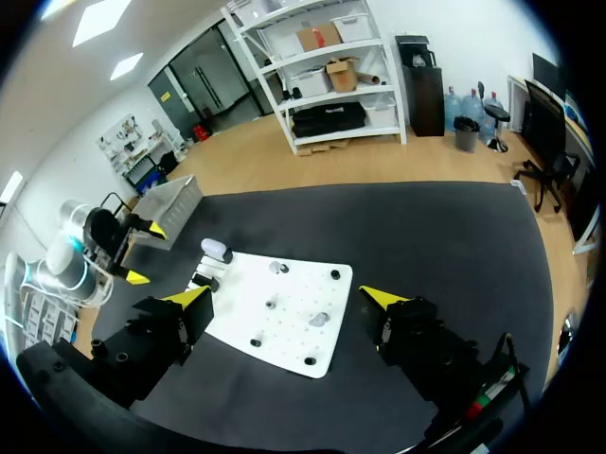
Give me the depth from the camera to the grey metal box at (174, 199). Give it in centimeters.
Approx. 48.5cm.

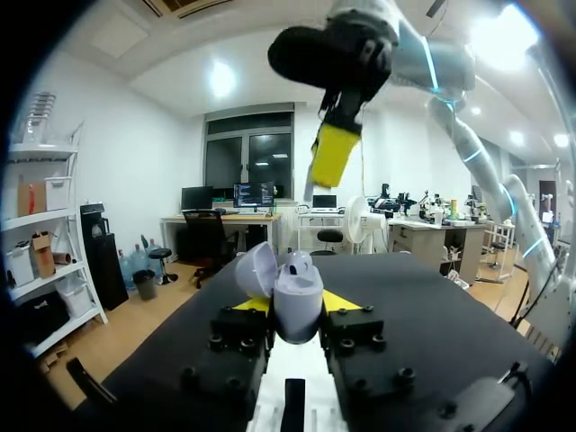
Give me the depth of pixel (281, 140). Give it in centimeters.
Approx. 290.3cm.

